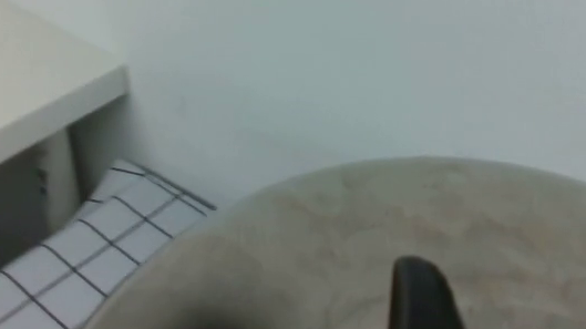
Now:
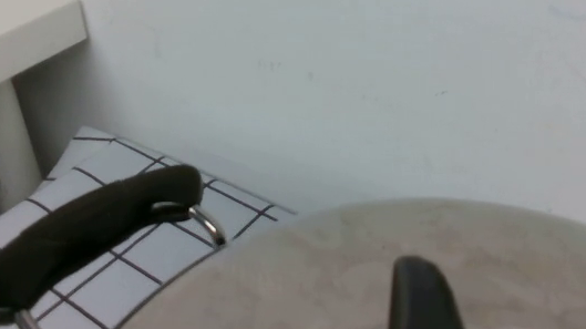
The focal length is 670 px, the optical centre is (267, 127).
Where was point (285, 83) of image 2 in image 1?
[280, 156]
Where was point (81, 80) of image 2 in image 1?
[119, 121]
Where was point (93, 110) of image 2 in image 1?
[126, 145]
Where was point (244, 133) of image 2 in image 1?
[247, 184]
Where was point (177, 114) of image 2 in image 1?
[196, 161]
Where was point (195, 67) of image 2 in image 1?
[213, 131]
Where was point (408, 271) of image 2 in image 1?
on the gripper
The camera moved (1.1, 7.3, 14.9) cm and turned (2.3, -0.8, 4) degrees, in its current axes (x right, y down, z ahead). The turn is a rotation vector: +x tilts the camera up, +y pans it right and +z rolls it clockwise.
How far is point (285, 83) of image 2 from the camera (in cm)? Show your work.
In image 1: (280, 156)
Lens distortion: small
Without the rotation = (280, 156) rotated by (-2.3, 0.8, -4) degrees = (292, 182)
Disparity in y = 182 - 83 = 99 px
Pixels from centre = 182 - 127 = 55 px
Depth = (focal length · move down - pixels from centre · move ahead) / disparity = (670 · 7.3 - 55 · 14.9) / 99 = (4891 - 819.5) / 99 = 4071.5 / 99 = 41.1 cm
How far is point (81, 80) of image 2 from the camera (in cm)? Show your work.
In image 1: (119, 121)
Lens distortion: small
Without the rotation = (119, 121) rotated by (-2.3, 0.8, -4) degrees = (130, 158)
Disparity in y = 158 - 80 = 78 px
Pixels from centre = 158 - 127 = 31 px
Depth = (focal length · move down - pixels from centre · move ahead) / disparity = (670 · 7.3 - 31 · 14.9) / 78 = (4891 - 461.9) / 78 = 4429.1 / 78 = 56.8 cm
